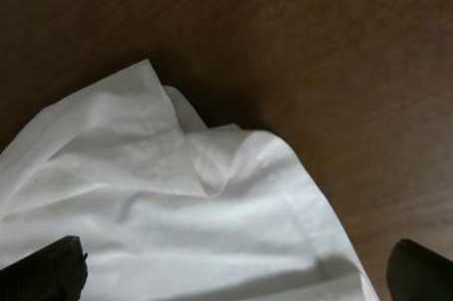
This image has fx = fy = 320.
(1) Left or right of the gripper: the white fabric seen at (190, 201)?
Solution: left
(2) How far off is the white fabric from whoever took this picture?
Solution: about 194 millimeters
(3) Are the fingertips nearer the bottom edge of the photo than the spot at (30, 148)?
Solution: yes
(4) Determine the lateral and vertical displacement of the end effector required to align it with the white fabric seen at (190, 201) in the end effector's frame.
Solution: left: 28 millimeters, then down: 46 millimeters
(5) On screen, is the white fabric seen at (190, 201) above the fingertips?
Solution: yes
